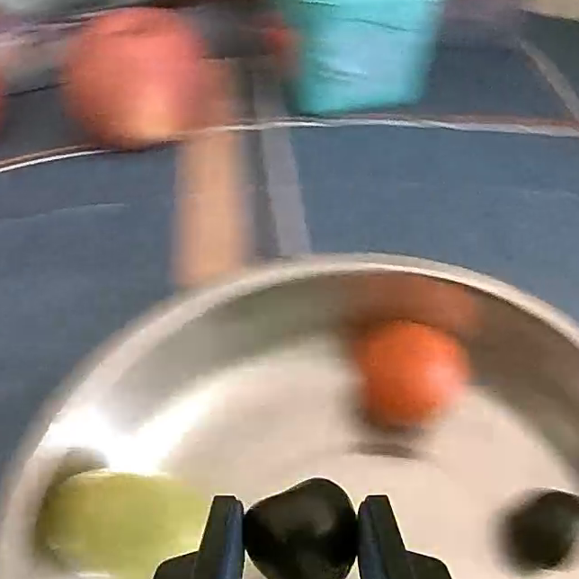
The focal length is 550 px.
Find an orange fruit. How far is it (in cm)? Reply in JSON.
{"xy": [408, 369], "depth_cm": 17.7}
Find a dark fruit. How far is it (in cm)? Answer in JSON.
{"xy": [545, 528], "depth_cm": 16.2}
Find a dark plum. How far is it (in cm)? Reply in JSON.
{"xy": [304, 535], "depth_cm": 11.4}
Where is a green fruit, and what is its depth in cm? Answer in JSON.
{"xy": [116, 518], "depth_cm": 14.6}
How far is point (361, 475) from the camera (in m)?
0.189
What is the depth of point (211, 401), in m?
0.195
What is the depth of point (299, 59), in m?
0.256
